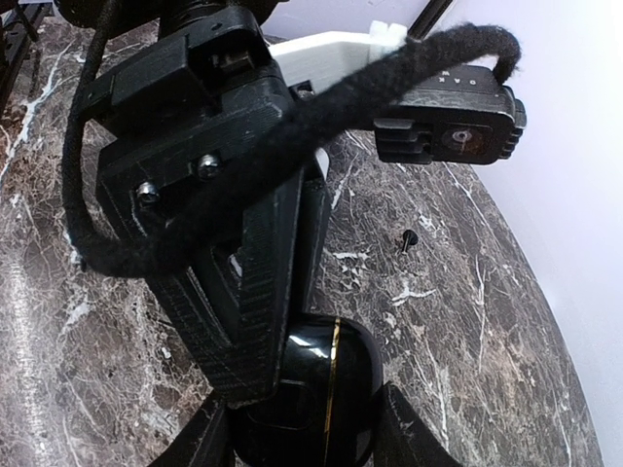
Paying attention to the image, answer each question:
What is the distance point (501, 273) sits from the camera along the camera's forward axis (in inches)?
16.73

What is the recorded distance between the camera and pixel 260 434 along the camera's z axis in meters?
0.081

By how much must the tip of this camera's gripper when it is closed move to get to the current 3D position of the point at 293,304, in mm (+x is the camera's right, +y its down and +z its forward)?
(-3, -28, 18)

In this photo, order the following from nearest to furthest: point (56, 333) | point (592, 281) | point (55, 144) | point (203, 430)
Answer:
point (203, 430) < point (56, 333) < point (55, 144) < point (592, 281)

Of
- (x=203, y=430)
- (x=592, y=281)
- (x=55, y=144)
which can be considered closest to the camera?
(x=203, y=430)

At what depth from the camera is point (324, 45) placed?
0.100 meters

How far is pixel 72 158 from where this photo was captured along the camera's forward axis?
0.081 metres

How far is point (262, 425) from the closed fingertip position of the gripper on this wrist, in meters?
0.017

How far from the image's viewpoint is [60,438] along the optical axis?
0.135m

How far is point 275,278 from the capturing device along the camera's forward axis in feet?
0.272

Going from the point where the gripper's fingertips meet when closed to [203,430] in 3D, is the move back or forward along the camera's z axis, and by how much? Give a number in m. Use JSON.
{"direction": "back", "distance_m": 0.026}

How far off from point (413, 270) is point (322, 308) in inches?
5.00

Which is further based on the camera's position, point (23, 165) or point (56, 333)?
point (23, 165)

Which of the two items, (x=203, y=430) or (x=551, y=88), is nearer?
(x=203, y=430)

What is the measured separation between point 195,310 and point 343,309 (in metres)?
0.204

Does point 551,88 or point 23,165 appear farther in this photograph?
point 551,88

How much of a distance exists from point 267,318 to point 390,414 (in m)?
0.040

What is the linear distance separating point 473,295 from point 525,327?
0.406ft

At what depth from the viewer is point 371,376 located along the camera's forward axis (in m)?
0.085

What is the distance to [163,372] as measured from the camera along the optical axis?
7.40 inches

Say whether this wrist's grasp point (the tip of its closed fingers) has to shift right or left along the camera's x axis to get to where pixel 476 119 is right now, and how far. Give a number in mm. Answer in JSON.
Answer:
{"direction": "right", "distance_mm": 55}

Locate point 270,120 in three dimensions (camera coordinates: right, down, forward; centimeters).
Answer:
(-0.8, -2.9, 8.2)

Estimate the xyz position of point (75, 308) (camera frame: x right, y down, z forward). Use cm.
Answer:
(-14.8, 4.9, 18.0)

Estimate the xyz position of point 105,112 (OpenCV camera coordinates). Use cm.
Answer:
(-6.0, -3.8, 8.6)

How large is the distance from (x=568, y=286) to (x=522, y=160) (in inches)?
9.55

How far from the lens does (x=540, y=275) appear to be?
0.495 m

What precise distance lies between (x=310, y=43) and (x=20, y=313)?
226mm
